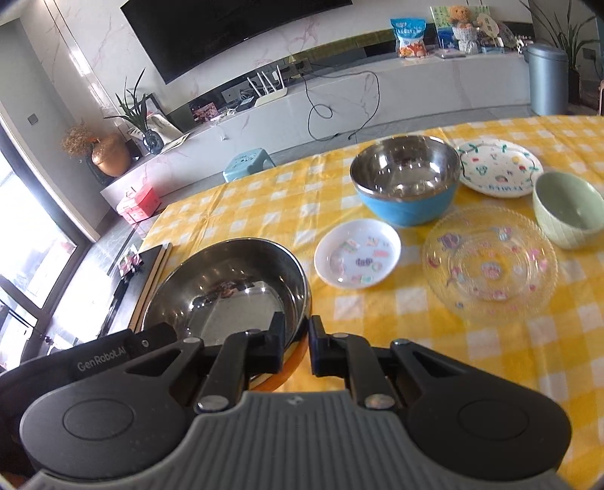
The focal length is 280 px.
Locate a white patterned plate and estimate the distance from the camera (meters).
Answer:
[498,168], 0.303 meters

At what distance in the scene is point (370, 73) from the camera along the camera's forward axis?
3.749ft

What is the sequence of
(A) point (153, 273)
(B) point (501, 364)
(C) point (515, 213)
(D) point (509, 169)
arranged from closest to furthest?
(B) point (501, 364) < (C) point (515, 213) < (D) point (509, 169) < (A) point (153, 273)

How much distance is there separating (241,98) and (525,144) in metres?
1.598

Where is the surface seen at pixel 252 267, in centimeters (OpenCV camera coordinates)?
(-3.0, 0.9, 18.7)

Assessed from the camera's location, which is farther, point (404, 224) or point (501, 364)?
point (404, 224)

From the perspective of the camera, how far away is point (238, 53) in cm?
131.2

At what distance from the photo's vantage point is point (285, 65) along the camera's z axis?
136.0 cm

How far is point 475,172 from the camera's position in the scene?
0.315 meters

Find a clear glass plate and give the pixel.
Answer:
(491, 264)

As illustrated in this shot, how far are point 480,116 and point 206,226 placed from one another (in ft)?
4.624

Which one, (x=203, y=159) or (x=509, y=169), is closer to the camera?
(x=509, y=169)

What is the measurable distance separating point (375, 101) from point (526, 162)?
1159 mm

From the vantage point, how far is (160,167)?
5.524ft

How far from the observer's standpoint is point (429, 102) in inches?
46.81

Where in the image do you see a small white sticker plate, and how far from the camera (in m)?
(359, 253), 0.309 m

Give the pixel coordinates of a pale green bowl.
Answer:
(568, 209)

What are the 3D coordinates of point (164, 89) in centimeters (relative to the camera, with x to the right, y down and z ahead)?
(-87.6, -109.0, 148.9)

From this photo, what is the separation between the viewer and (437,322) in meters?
0.224

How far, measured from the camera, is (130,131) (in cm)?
168.4

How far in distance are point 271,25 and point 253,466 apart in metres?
1.637
